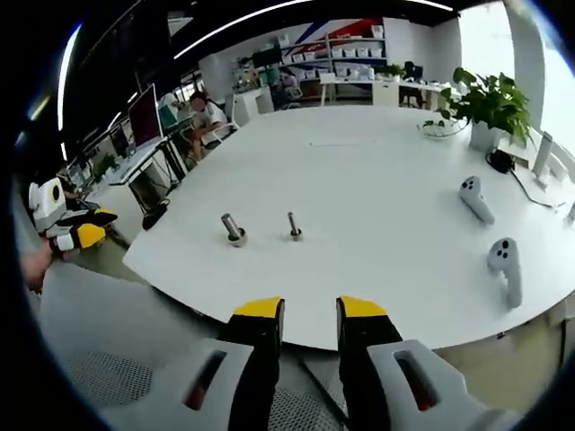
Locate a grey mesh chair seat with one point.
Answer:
(117, 377)

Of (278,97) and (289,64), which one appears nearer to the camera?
(278,97)

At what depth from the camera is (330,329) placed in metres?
0.218

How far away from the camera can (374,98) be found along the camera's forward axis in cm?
237.9

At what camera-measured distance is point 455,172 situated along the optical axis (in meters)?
0.403

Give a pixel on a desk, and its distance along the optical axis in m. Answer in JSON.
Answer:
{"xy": [260, 162], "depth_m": 0.589}

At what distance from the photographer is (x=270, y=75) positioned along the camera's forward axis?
140.92 inches

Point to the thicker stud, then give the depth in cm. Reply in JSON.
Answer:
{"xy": [234, 230], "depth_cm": 32.6}

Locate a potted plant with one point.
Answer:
[490, 104]

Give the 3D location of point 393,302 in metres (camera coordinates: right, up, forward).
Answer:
(0.127, -0.122, 0.226)

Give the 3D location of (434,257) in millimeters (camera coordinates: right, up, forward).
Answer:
(219, -70, 258)

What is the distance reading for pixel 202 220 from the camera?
427 mm

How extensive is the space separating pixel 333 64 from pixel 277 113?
15.457 feet

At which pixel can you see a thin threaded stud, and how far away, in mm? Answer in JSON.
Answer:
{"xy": [294, 227], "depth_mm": 320}

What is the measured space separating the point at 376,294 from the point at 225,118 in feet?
8.170

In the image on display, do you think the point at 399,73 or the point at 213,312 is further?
the point at 399,73

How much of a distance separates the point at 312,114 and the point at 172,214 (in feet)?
2.740

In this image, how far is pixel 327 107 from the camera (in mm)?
1015

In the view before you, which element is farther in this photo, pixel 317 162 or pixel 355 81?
pixel 355 81

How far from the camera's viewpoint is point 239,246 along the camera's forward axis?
1.143 ft

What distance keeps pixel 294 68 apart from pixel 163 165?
4.816 m

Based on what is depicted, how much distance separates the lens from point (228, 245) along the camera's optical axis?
1.165 ft
